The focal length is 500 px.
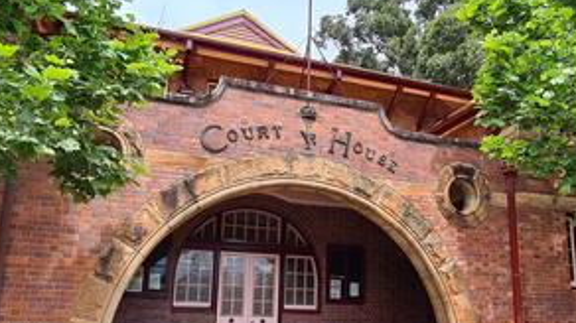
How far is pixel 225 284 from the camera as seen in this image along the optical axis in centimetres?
1035

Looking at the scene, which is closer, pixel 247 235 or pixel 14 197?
pixel 14 197

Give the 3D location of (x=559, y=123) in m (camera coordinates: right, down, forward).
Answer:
(3.85, -0.53, 6.85)

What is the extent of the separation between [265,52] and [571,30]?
5455mm

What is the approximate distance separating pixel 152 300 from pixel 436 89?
7.47 meters

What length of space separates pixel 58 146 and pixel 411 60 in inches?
866

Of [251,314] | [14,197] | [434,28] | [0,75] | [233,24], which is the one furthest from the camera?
[434,28]

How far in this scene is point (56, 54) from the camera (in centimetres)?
496

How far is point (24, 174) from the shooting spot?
21.4 ft

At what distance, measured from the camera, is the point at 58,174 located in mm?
5145

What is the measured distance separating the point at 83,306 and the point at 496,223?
6491mm

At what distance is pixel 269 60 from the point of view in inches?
402

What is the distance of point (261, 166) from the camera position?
7.33 m

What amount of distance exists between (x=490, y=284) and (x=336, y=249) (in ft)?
12.4

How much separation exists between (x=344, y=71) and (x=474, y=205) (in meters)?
4.08

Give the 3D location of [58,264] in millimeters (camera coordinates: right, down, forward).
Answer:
(-2815, 1313, 6332)

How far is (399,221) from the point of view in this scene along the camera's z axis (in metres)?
7.74

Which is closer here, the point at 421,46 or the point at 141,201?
the point at 141,201

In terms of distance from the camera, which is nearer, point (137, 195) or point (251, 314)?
point (137, 195)

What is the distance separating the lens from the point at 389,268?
11133mm

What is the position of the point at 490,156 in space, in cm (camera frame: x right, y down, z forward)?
(336, -6, 803)

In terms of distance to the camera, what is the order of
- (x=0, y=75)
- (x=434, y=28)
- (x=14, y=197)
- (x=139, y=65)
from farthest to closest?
1. (x=434, y=28)
2. (x=14, y=197)
3. (x=139, y=65)
4. (x=0, y=75)

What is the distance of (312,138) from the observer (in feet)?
25.3
